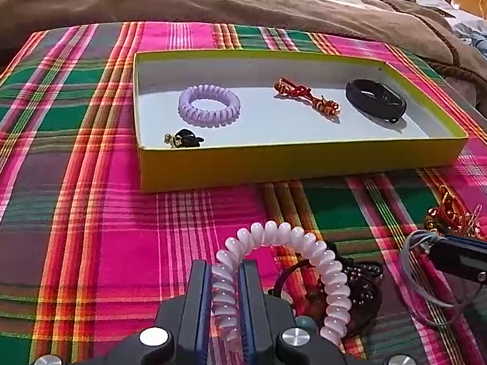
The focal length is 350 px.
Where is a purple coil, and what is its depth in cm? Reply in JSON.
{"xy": [203, 118], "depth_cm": 26.6}
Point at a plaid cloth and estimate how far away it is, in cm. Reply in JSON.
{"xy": [32, 247], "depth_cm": 16.8}
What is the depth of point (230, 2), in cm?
76.9
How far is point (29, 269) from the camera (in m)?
0.16
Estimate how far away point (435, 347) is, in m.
0.15
